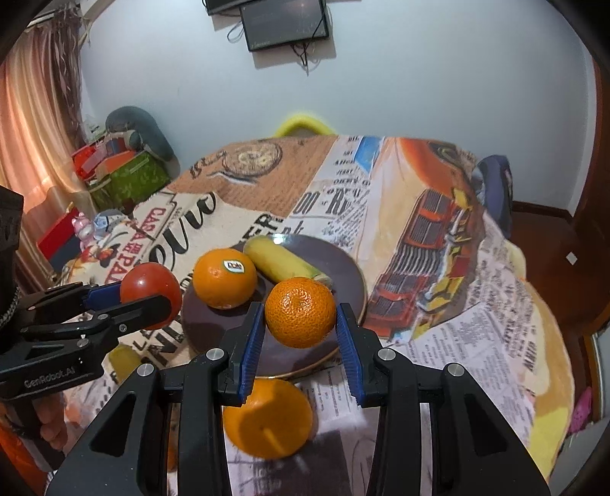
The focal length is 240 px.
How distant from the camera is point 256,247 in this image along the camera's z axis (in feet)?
0.873

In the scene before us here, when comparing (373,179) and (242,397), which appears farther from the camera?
(373,179)

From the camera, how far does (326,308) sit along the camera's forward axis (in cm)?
11.0

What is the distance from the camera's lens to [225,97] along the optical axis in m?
1.054

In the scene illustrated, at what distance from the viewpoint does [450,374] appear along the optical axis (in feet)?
0.199

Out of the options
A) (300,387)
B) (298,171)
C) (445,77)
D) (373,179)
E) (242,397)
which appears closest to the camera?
(242,397)

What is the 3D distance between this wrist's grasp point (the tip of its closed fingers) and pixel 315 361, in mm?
67

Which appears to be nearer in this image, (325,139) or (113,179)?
(325,139)

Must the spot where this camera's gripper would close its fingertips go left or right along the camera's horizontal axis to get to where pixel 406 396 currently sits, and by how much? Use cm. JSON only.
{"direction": "right", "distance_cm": 3.1}

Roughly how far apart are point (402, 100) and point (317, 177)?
35.84 inches

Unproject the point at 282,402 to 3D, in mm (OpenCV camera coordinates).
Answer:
(-10, 96, 131)

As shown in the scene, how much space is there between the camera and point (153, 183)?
52.14 inches

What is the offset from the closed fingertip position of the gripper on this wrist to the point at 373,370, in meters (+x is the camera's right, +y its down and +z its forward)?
(0.025, 0.004, -0.057)

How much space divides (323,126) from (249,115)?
0.411 meters

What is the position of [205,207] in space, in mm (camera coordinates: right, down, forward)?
(-158, -78, 376)

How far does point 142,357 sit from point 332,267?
0.792ft

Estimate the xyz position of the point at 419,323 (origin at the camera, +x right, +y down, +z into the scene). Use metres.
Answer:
(0.112, 0.065, 0.190)

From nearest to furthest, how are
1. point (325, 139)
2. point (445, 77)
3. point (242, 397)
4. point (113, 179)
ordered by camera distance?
point (242, 397) → point (325, 139) → point (445, 77) → point (113, 179)

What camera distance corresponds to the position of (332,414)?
15.1cm

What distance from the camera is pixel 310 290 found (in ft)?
0.372

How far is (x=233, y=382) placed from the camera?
68 millimetres

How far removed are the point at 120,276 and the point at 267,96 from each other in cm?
112.8

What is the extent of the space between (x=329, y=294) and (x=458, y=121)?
4.325 feet

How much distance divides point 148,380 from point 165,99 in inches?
64.06

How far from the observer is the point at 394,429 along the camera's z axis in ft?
0.145

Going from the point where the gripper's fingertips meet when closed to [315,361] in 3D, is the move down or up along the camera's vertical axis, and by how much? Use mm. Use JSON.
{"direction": "down", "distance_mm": 49}

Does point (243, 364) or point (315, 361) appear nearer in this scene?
point (243, 364)
